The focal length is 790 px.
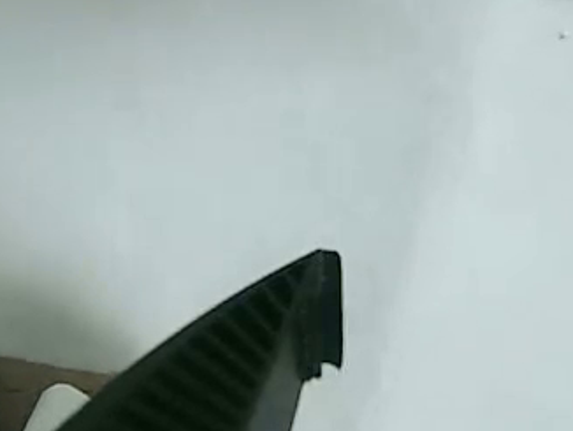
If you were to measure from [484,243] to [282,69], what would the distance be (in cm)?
6.7

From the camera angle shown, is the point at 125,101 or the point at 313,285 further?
the point at 125,101

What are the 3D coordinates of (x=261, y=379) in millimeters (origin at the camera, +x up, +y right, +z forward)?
(-21, -3, 104)

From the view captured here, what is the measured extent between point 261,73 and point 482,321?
86 millimetres

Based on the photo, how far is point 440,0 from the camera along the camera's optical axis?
0.178 m

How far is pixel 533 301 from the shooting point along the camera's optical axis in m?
0.203

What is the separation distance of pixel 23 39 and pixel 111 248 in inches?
2.05

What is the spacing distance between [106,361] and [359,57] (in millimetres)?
99

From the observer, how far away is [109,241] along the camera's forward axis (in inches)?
7.78

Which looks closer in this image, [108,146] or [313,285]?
[313,285]

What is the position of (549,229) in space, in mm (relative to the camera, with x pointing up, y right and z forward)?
(-4, 67, 196)

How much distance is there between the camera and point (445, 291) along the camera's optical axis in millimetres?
202

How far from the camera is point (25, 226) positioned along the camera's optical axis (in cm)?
19.6

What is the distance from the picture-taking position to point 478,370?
20.9 centimetres

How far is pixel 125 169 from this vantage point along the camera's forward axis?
0.630ft

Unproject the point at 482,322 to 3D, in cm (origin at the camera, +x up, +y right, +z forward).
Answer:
(-2.8, 5.1, 20.5)

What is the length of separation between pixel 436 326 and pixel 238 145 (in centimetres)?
7.0

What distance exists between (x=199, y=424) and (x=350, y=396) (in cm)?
12.0

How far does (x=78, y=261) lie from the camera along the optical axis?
0.654 ft

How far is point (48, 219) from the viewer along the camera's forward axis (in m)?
0.196

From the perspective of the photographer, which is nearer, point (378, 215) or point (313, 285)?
point (313, 285)
